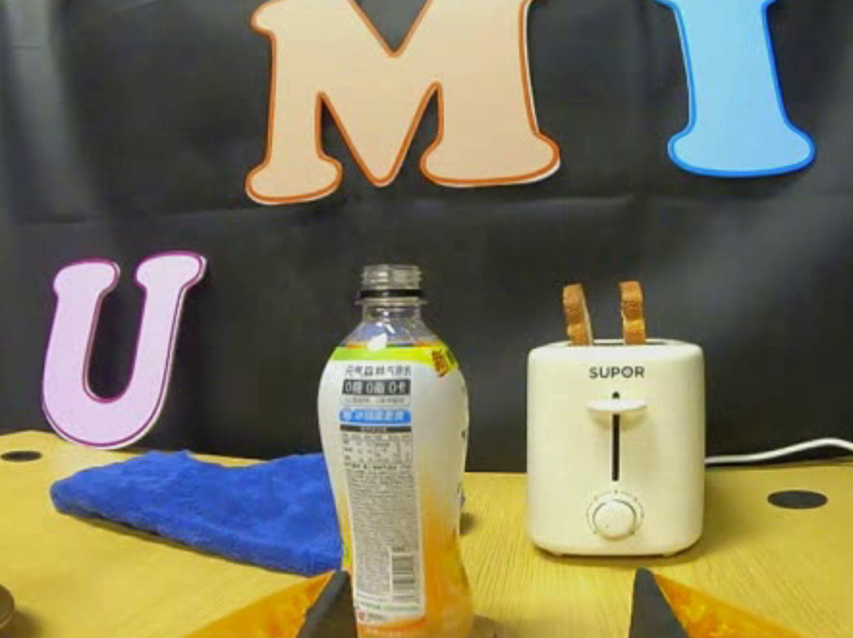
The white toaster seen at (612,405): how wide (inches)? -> 4.8 in.
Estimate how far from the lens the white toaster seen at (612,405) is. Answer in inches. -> 15.4 in.
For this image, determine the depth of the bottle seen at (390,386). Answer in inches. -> 9.1 in.
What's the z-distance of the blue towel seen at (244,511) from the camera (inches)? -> 16.7 in.
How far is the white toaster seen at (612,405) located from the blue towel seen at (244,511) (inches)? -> 11.5 in.
